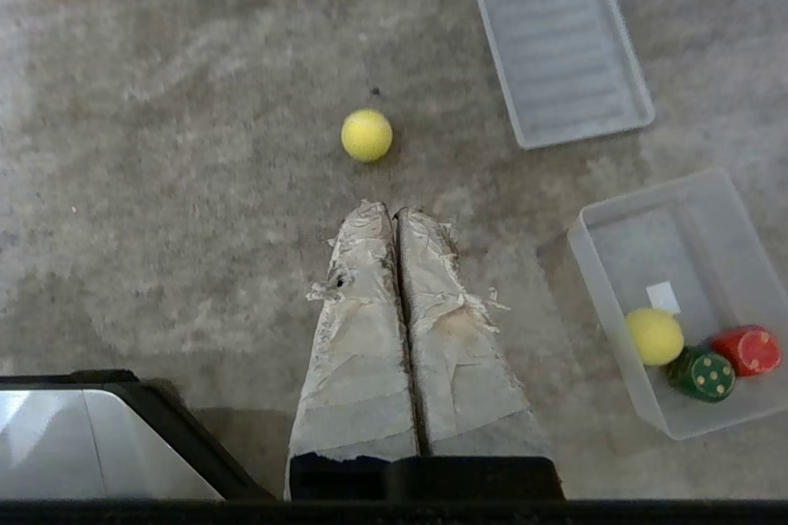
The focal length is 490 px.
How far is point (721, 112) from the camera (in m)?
0.652
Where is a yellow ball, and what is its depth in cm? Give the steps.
Location: (366, 129)
Opposite edges: (366, 109), (366, 161)
Size in pixels = 161 - 109 = 52 px
True size ~ 6.7 cm
Depth = focal length * true size / size in pixels = 490 * 6.7 / 52 = 63.1 cm
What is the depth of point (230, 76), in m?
0.719
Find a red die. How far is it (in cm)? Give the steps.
Location: (744, 344)
Opposite edges: (738, 327), (753, 375)
Size in pixels = sqrt((753 - 738)**2 + (375 - 327)**2) = 50 px
True size ~ 5.3 cm
Depth = focal length * true size / size in pixels = 490 * 5.3 / 50 = 51.9 cm
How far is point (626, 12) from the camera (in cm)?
69.1
